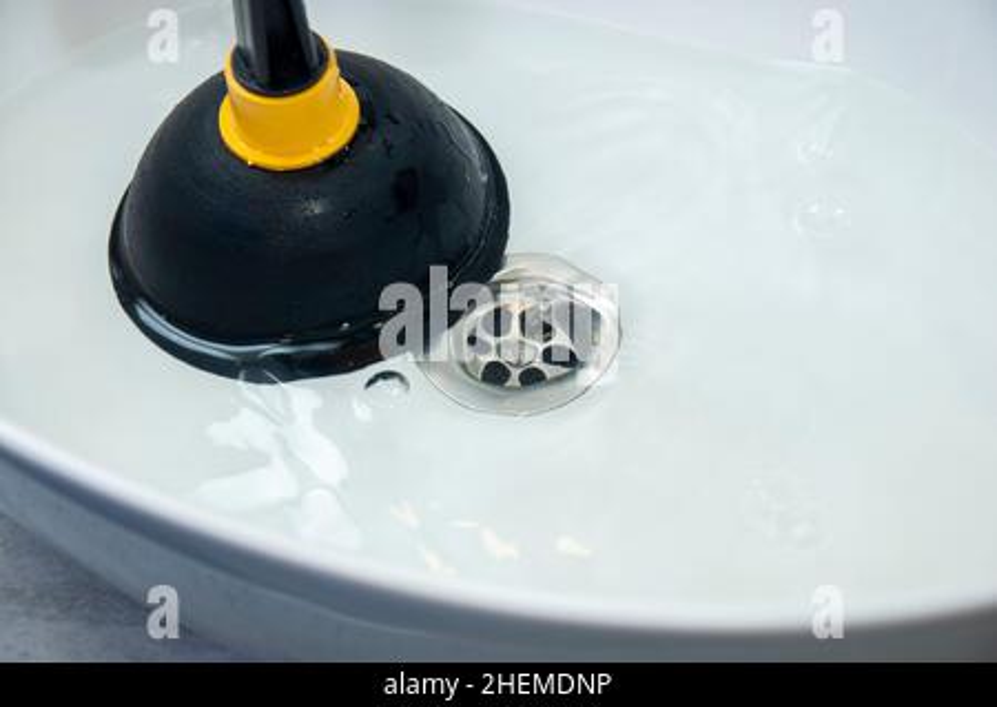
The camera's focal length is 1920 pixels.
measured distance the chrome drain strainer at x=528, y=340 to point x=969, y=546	6 inches
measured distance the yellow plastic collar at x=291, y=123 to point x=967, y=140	10 inches
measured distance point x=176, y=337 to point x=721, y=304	7 inches
